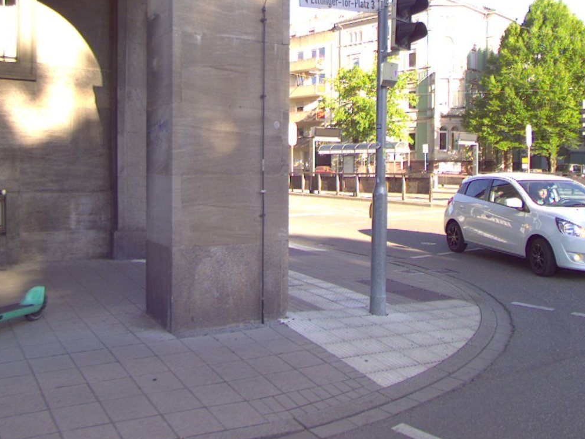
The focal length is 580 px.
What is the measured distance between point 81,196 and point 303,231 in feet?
23.7

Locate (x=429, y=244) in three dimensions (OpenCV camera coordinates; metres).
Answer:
(2.74, 0.47, 11.92)

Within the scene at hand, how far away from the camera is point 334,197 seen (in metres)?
26.3

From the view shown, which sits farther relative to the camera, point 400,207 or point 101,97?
point 400,207

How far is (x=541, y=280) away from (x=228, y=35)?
226 inches

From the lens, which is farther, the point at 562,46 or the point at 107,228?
the point at 562,46

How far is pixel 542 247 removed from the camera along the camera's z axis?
9130 mm

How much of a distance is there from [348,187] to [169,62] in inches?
860

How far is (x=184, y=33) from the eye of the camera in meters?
4.88

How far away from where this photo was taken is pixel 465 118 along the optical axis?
51225 millimetres

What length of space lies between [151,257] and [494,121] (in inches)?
1825

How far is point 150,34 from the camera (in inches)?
208

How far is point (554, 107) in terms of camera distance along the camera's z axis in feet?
151

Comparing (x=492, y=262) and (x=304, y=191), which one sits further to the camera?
(x=304, y=191)

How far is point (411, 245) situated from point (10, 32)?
810cm

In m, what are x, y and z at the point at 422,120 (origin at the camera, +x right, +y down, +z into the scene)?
(12.22, -9.00, 55.27)

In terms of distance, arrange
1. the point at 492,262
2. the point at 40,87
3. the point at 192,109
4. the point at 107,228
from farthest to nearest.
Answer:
the point at 492,262, the point at 107,228, the point at 40,87, the point at 192,109

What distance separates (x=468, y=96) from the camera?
182ft

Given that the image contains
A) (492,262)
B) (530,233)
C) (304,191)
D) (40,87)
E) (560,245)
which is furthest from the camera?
(304,191)

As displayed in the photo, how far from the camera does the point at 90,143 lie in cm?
783

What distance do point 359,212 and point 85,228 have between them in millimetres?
12111

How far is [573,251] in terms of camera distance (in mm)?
8598

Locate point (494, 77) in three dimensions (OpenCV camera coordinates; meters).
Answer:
(16.41, -11.09, 47.64)
